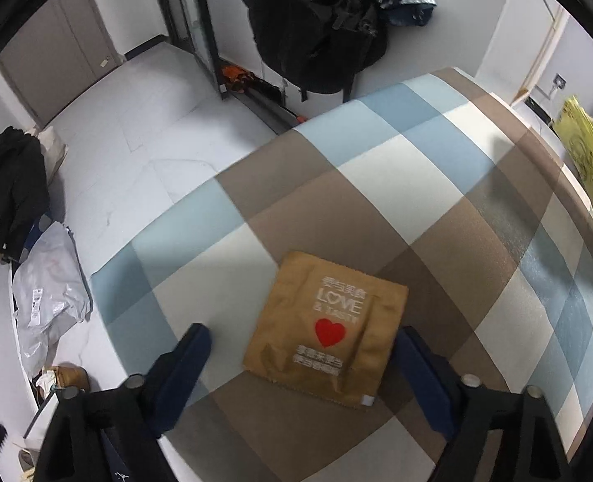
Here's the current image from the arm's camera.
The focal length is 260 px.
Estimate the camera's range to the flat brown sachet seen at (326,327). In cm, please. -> ~10.8 cm.
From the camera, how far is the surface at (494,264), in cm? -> ~12.3 cm.
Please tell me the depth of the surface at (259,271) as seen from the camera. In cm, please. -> ~12.3 cm.
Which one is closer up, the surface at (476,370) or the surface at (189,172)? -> The surface at (476,370).
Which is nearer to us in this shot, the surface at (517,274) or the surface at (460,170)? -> The surface at (517,274).
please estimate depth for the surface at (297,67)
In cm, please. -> ~38.0 cm.
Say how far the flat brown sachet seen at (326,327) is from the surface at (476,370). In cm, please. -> ~9.0 cm.
